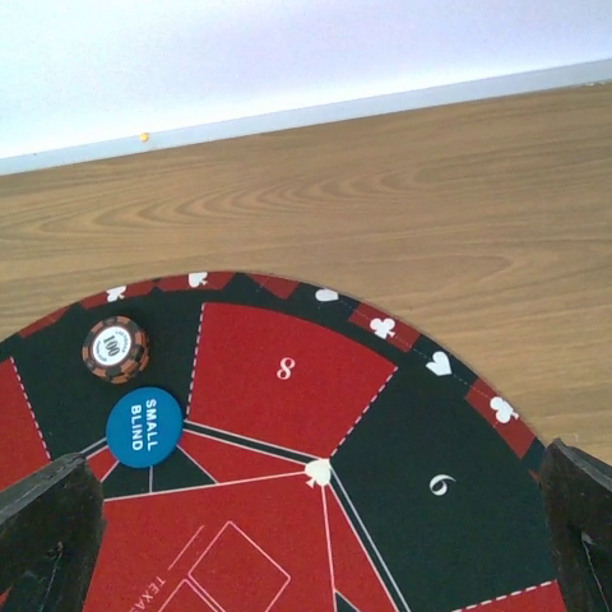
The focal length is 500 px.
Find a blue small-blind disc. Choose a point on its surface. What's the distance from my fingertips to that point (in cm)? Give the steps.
Where the fingertips would meet: at (320, 479), depth ~ 9.6 cm
Blue small-blind disc: at (144, 427), depth ~ 30.2 cm
Forward = object depth - fingertip depth = 30.2 - 9.6 = 20.6 cm
Right of the fingertips ~ -10.6 cm
Down from the fingertips ~ 4.0 cm
Total distance = sqrt(forward**2 + right**2 + down**2) = sqrt(20.6**2 + (-10.6)**2 + 4.0**2) = 23.5 cm
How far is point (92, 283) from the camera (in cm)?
35.7
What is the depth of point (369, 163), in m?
0.364
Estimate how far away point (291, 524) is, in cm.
27.1
